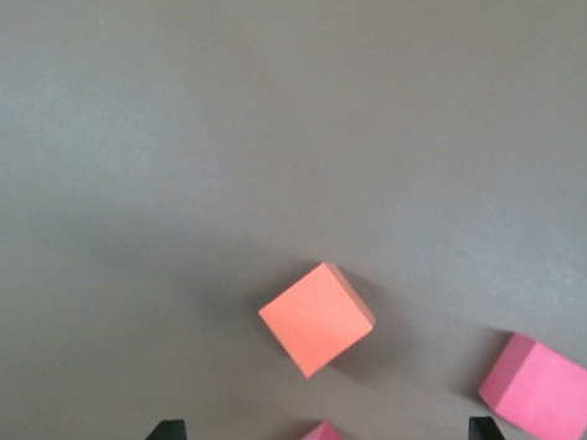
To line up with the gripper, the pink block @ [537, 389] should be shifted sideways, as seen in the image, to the left.
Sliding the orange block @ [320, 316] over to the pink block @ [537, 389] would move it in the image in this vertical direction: down.
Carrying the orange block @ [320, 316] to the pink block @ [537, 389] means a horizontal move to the right in the frame.
